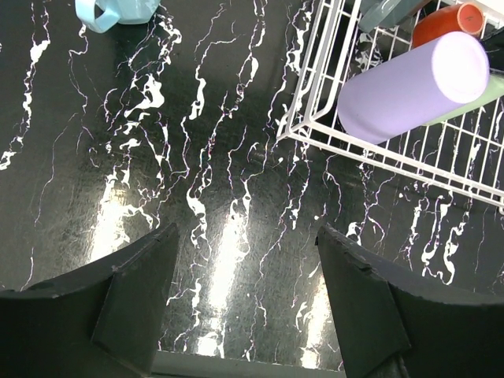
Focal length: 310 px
Prompt: What's the distance from the claw tips to the light blue cup at pixel (130, 12)?
Response: approx 293mm

Prompt: Where's the orange mug relative to the claw, left or right?
Response: The orange mug? right.

Prompt: Along the gripper's pointing direction, how far is the fingertip plane from the orange mug?
Response: 297mm more.

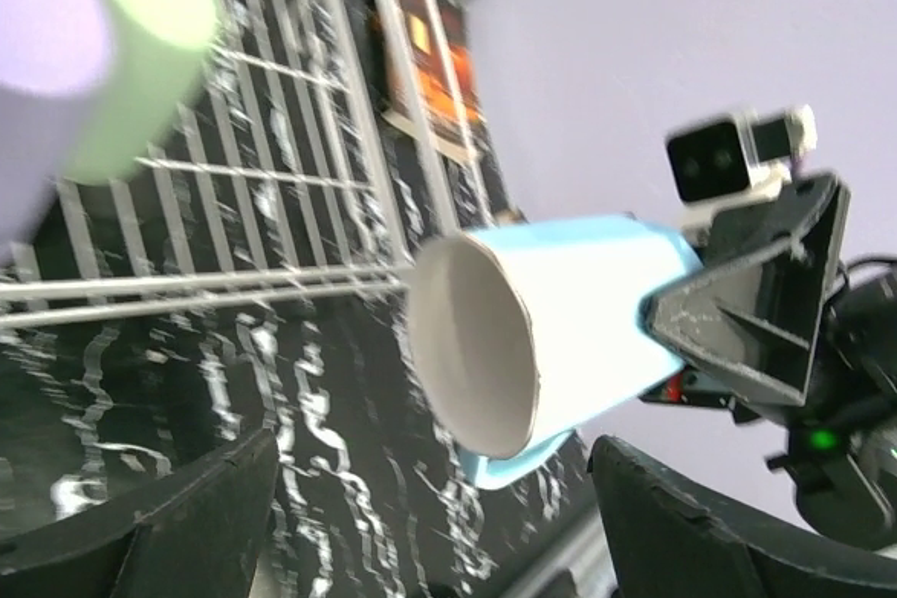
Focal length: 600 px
Prompt: What's the distance from the claw tips to the light blue cup?
Response: approx 53mm

